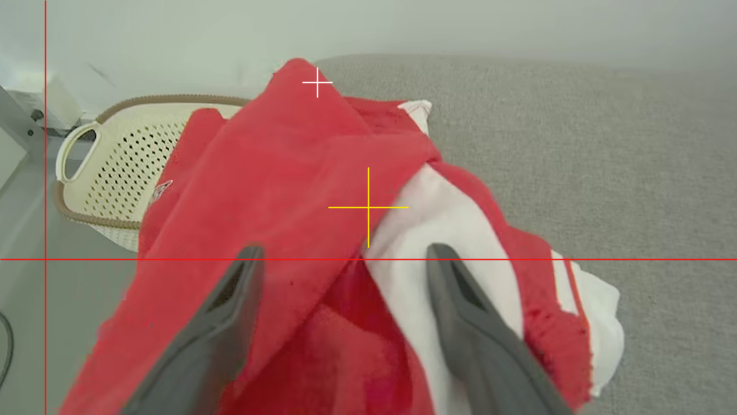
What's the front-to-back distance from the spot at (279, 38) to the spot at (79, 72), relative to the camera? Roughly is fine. around 4 in
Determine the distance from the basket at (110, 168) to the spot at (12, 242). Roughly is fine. around 9 in
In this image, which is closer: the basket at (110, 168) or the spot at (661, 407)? the spot at (661, 407)
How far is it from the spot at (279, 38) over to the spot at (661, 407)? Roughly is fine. around 18 in
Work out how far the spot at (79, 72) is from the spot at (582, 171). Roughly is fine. around 26 in
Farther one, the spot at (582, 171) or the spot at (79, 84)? the spot at (79, 84)
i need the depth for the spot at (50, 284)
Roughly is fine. around 22 in
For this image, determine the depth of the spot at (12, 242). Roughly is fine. around 24 in
